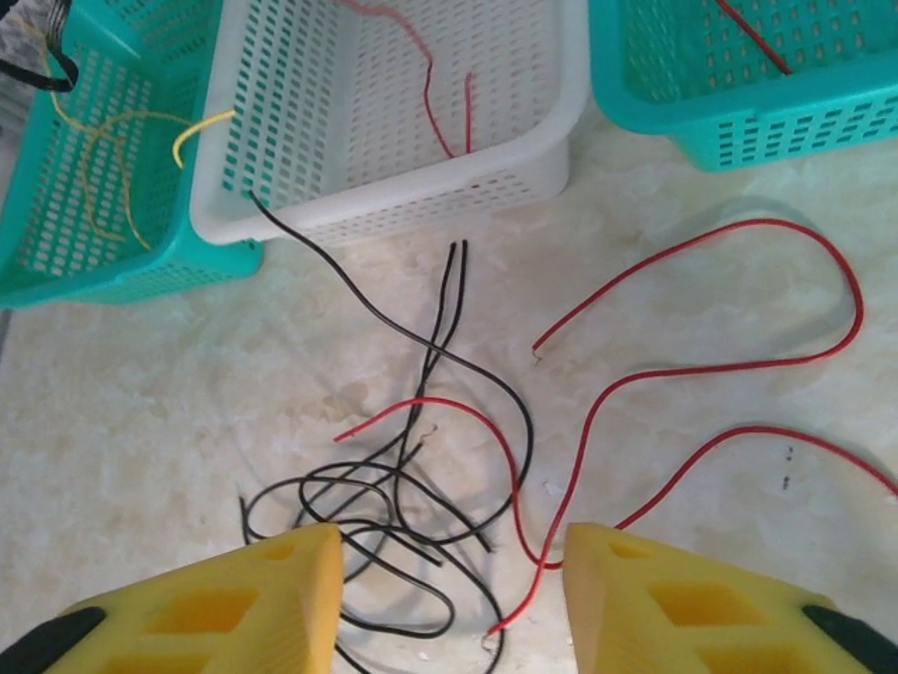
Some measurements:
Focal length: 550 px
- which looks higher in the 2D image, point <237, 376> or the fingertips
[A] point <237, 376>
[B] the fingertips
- [A]
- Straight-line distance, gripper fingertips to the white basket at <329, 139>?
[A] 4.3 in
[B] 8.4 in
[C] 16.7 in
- [C]
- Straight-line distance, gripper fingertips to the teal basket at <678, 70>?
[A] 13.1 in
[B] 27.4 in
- [A]
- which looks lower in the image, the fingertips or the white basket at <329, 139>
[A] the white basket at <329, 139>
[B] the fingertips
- [B]
